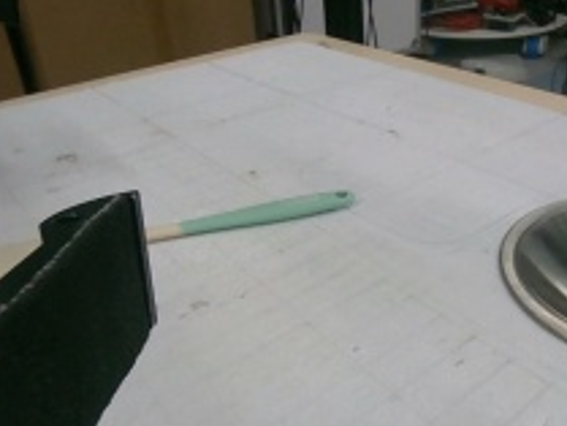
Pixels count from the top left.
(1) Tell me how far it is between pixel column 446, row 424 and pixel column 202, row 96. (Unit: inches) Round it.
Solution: About 17 in.
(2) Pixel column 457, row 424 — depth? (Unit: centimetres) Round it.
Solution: About 21 cm.
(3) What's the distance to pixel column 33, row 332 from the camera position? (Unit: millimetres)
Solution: About 69 mm.
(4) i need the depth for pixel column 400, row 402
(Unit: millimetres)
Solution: About 223 mm.
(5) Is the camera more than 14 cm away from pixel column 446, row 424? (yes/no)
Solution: Yes.
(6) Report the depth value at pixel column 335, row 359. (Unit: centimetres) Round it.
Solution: About 25 cm.
